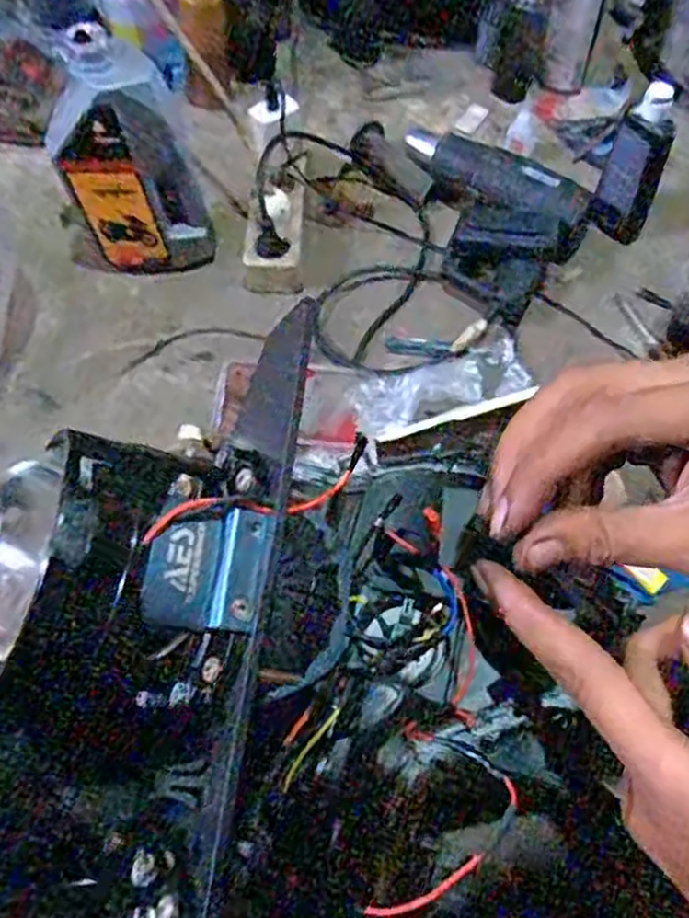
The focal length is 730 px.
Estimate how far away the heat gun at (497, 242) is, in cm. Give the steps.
Opposite edges: (404, 137), (566, 260)
Physical size ≈ 21.7 cm
Size in the image = √((566 − 404)² + (260 − 137)²) = 203 px
Distance from the camera = focal length × physical size / size in the image = 730 × 21.7 / 203 = 78.0 cm
